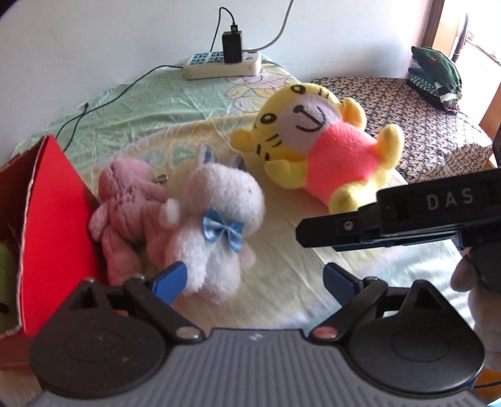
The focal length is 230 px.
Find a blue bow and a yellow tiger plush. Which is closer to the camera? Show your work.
Blue bow: pixel (216, 219), depth ≈ 18.3 cm
Yellow tiger plush: pixel (316, 138), depth ≈ 22.6 cm
Depths: 18.3 < 22.6
Closer to the camera: blue bow
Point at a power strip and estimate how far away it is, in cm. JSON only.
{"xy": [222, 64], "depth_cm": 40.9}
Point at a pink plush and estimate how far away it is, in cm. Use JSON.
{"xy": [125, 200], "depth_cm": 21.2}
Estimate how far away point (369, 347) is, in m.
0.051
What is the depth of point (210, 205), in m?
0.181
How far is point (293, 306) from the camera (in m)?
0.198
